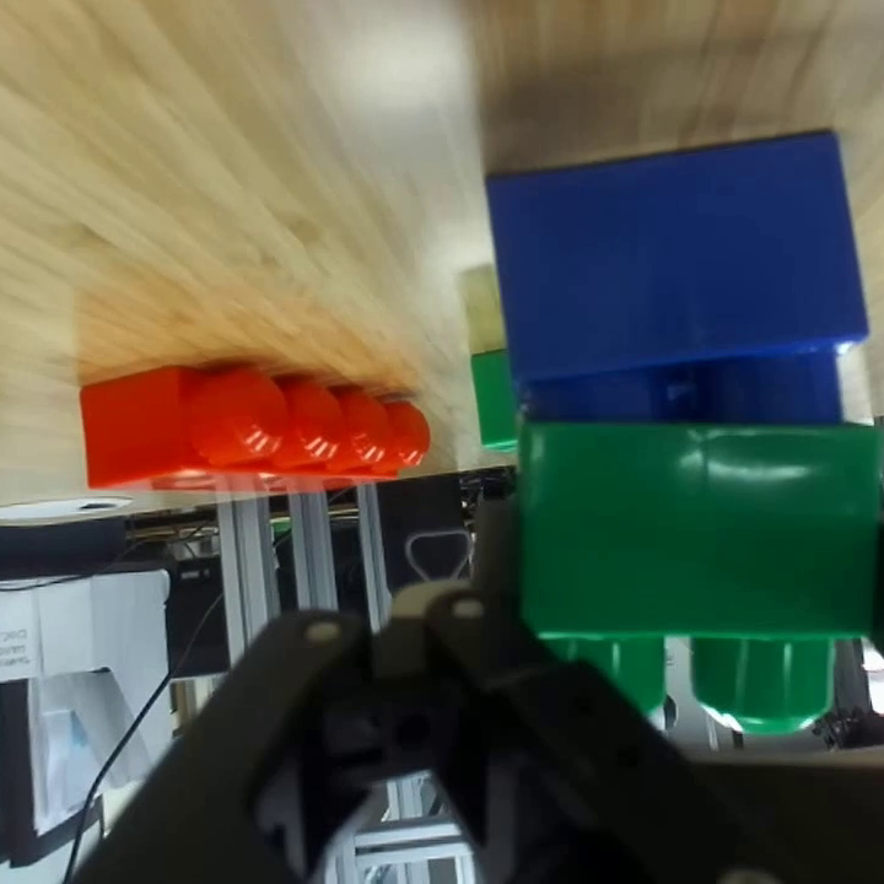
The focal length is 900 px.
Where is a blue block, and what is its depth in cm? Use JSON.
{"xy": [678, 253], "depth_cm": 15.7}
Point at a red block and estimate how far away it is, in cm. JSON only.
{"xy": [192, 431], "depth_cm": 26.3}
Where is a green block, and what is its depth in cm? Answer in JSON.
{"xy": [738, 554], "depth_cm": 14.9}
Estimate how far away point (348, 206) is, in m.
0.164
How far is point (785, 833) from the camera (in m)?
0.084
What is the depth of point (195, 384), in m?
0.268
